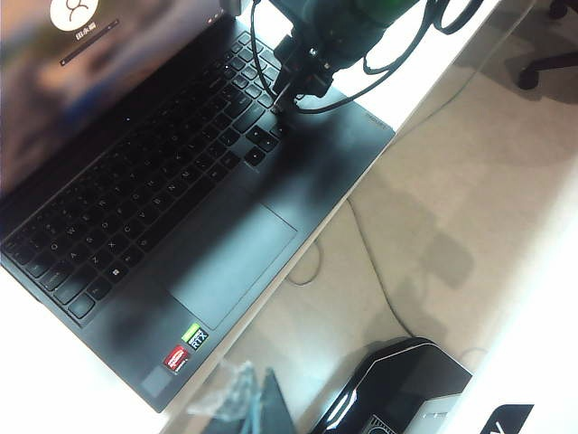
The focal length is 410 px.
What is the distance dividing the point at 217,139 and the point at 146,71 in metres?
0.10

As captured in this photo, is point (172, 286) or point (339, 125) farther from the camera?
point (339, 125)

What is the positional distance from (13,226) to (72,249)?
6.0 cm

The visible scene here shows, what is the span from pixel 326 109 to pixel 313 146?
0.04 meters

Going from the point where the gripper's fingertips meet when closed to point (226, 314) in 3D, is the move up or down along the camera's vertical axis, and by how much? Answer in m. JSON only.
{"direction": "down", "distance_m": 0.048}

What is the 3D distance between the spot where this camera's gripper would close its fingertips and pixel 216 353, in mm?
292

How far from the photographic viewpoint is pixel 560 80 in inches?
57.93

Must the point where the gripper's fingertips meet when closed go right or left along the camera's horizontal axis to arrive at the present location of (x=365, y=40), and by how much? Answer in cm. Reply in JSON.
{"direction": "right", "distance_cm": 6.3}

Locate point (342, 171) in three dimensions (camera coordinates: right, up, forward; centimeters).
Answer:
(4.8, 4.9, 42.7)

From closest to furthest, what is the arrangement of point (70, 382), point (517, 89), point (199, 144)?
point (70, 382), point (199, 144), point (517, 89)

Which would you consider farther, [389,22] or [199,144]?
[199,144]

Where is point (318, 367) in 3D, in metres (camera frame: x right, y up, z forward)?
(0.057, -0.394, 1.084)

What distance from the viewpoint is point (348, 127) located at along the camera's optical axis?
1.464 feet

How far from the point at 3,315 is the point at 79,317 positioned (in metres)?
0.08

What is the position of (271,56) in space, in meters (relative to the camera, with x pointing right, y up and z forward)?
(-0.029, 0.185, 0.472)

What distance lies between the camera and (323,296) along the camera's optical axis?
1150mm

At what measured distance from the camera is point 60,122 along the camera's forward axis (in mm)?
362

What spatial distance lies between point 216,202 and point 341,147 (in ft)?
0.47

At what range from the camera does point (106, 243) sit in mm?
383

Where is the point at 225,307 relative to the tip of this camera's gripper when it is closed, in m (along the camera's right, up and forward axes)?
(-0.055, -0.043, 0.275)

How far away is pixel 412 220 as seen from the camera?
4.094 feet

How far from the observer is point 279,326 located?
43.86 inches

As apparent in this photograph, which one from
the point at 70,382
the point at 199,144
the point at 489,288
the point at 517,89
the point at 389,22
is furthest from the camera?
the point at 517,89

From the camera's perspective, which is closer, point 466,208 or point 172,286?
point 172,286

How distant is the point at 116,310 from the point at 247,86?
0.27 metres

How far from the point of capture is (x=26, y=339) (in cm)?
36.7

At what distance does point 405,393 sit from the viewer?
3.162ft
